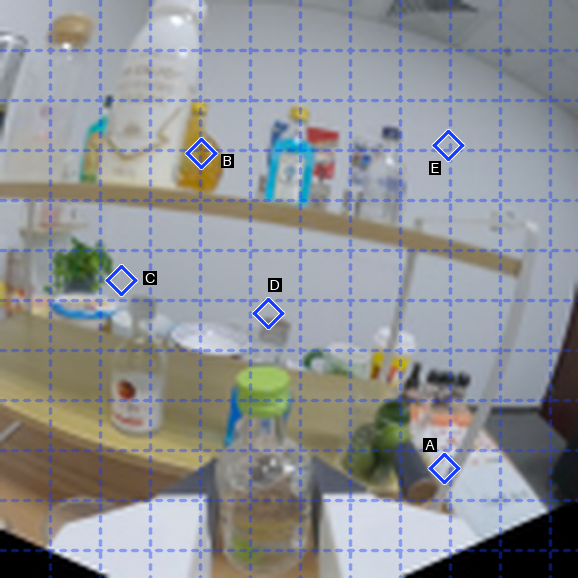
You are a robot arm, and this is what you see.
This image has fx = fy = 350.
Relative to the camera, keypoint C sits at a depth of 6.5 feet.
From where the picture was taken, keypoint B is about 0.9 feet away.
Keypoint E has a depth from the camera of 6.3 feet.
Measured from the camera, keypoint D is 6.7 feet away.
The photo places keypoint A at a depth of 1.4 feet.
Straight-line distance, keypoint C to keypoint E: 7.3 feet.
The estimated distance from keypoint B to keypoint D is 5.9 feet.
